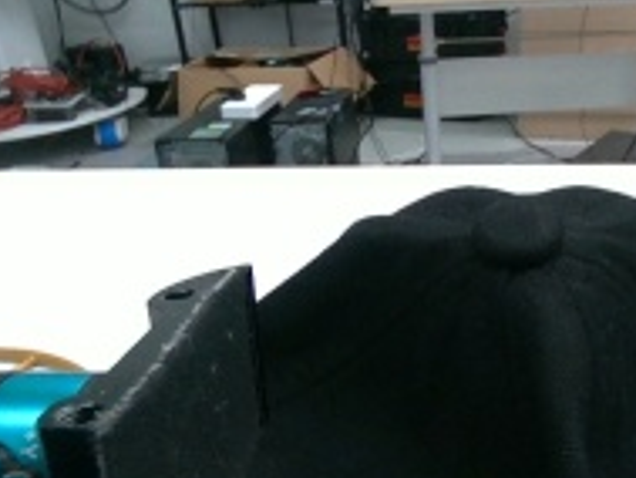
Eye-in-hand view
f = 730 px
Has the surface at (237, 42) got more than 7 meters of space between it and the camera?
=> No
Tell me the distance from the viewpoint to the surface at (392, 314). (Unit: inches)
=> Approx. 5.9 inches
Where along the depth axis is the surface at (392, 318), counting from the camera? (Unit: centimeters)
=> Approx. 14.9 centimeters
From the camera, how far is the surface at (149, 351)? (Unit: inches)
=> Approx. 3.1 inches
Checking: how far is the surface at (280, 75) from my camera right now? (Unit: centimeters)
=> Approx. 264.9 centimeters
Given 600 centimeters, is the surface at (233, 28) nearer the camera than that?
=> Yes
